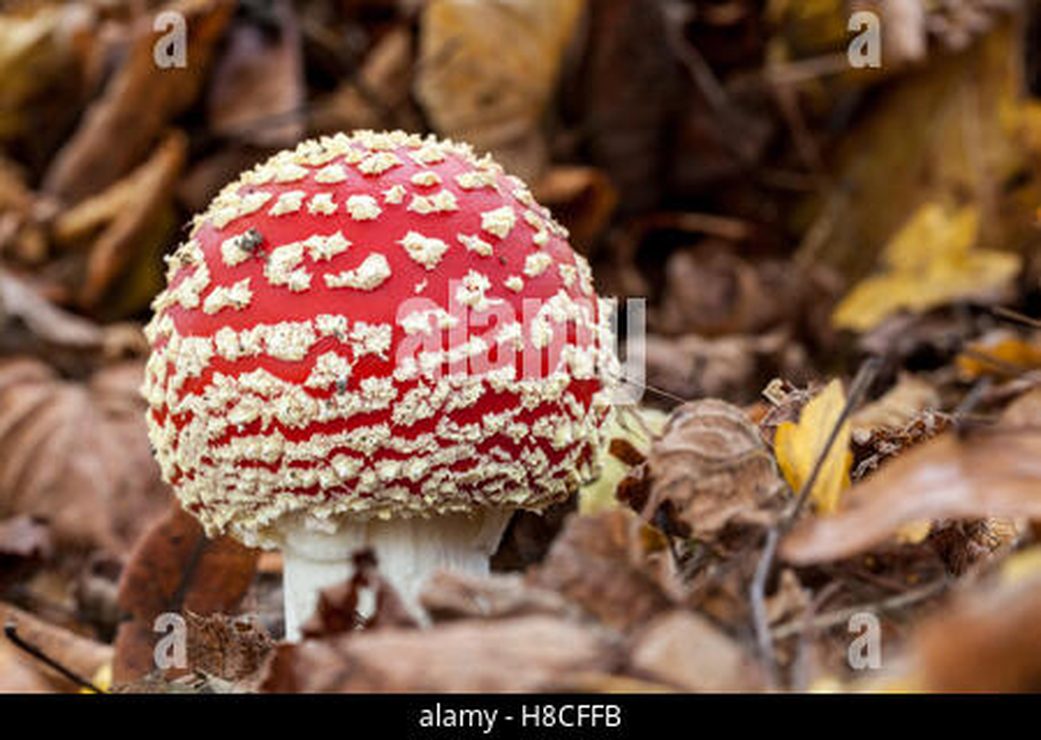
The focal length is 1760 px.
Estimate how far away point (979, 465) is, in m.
0.201
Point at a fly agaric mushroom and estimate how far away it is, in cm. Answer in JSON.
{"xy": [375, 359], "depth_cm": 25.6}
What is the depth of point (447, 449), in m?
0.258
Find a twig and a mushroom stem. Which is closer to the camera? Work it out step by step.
Twig: at (792, 519), depth ≈ 23.0 cm
Mushroom stem: at (392, 553), depth ≈ 27.8 cm
Depths: 23.0 < 27.8
Closer to the camera: twig
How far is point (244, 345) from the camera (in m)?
0.259
